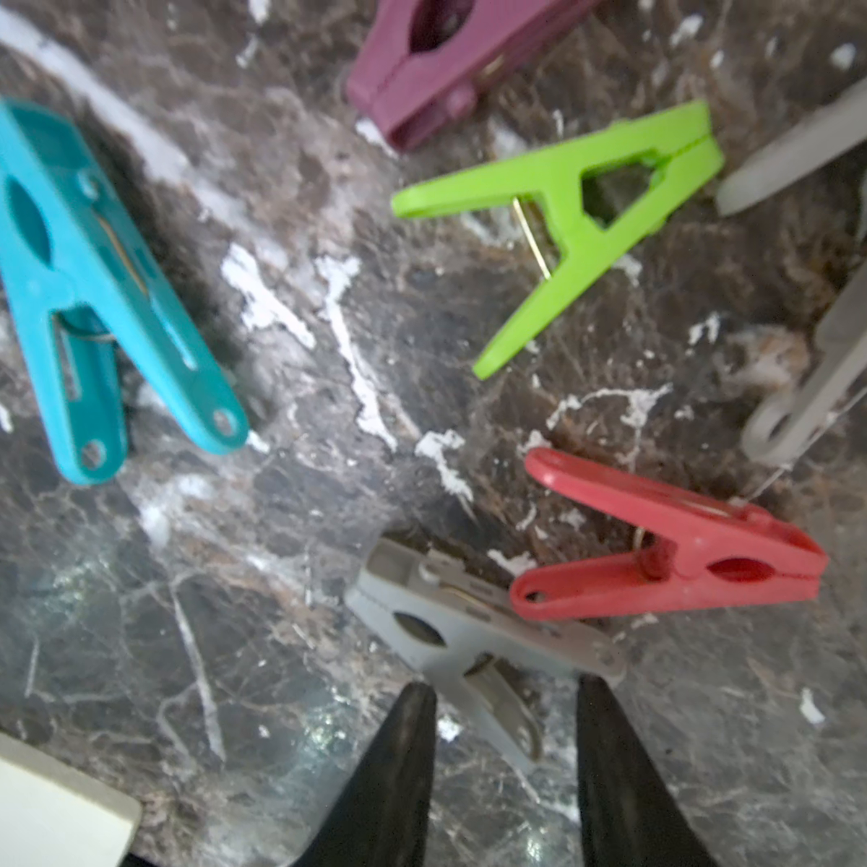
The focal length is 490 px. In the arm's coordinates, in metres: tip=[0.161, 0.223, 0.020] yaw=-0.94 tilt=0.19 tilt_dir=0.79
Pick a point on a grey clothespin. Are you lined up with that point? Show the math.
Grey clothespin: pixel (443, 618)
Going straight down, the gripper lands at: (504, 703)
Gap right in the image: about -0.011 m
Gap up in the image: about 0.018 m
Image right, in the arm's axes = (cos(yaw), sin(yaw)) = (cos(-0.94), sin(-0.94)) = (0.590, -0.808)
Image up, in the arm's axes = (-sin(yaw), cos(yaw)) = (0.808, 0.590)
Move = gap right * image right + gap up * image up = -0.011 * (0.590, -0.808) + 0.018 * (0.808, 0.590) = (0.008, 0.020) m
Goal = tip + move = (0.161, 0.223) + (0.008, 0.020) = (0.169, 0.243) m
Length of the move = sqrt(0.008^2 + 0.020^2) = 0.022 m
Lined up (within 0.02 m)? 0.022 >= 0.02, so no
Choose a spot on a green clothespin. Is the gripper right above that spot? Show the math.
Green clothespin: pixel (670, 142)
Going straight down, the gripper lands at: (504, 703)
Gap right in the image: about 0.023 m
Gap up in the image: about 0.093 m
Image right, in the arm's axes = (cos(yaw), sin(yaw)) = (cos(-0.94), sin(-0.94)) = (0.590, -0.808)
Image up, in the arm's axes = (-sin(yaw), cos(yaw)) = (0.808, 0.590)
Move = gap right * image right + gap up * image up = 0.023 * (0.590, -0.808) + 0.093 * (0.808, 0.590) = (0.089, 0.036) m
Goal = tip + move = (0.161, 0.223) + (0.089, 0.036) = (0.250, 0.259) m
Length of the move = sqrt(0.089^2 + 0.036^2) = 0.096 m
Lined up (within 0.02 m)? 0.096 >= 0.02, so no
